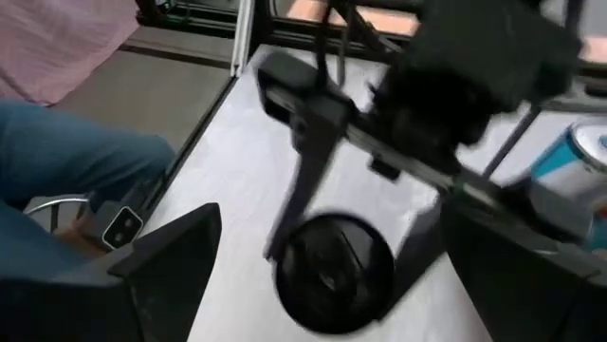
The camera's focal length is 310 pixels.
how far sideways is the canned beverage from the tool tip
Give it in cm.
Right by 18.4 cm.
What distance along the pointing axis separates the jaws from the canned beverage (cm)?
11.2 cm.
